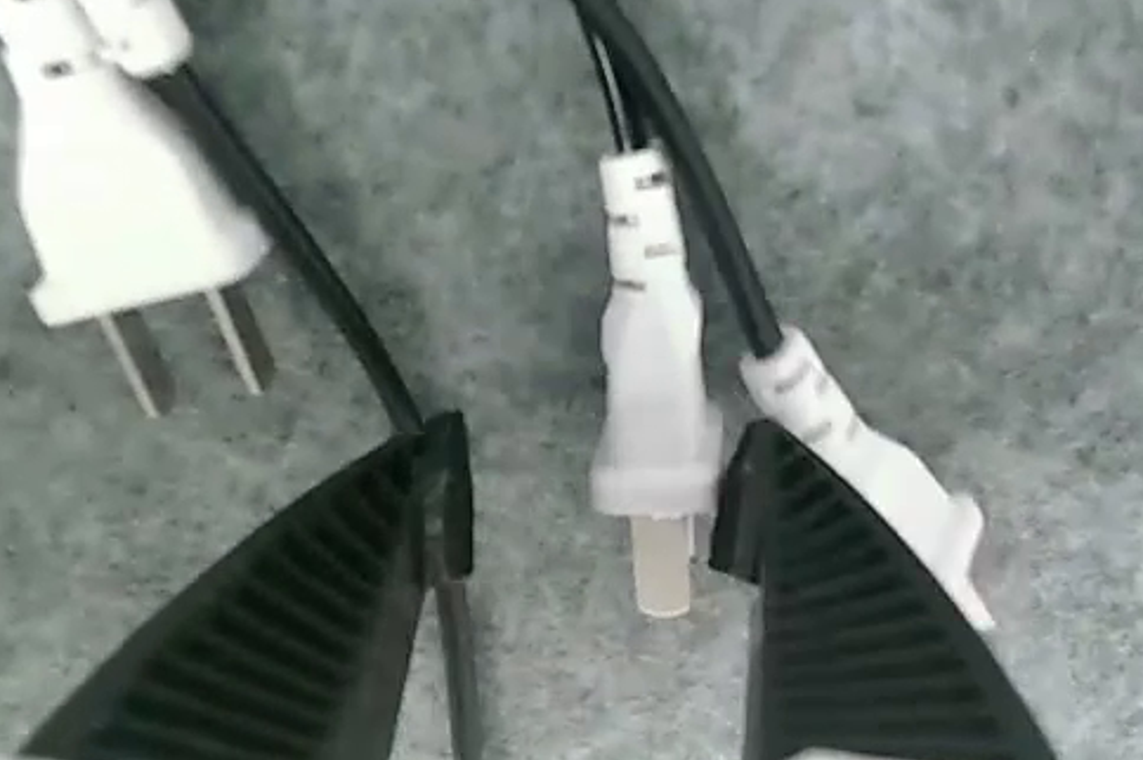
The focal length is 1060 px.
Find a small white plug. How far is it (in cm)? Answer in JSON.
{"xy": [657, 468], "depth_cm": 12.8}
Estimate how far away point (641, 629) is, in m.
0.159
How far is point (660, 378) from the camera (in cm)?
12.7
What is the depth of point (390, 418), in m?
0.140
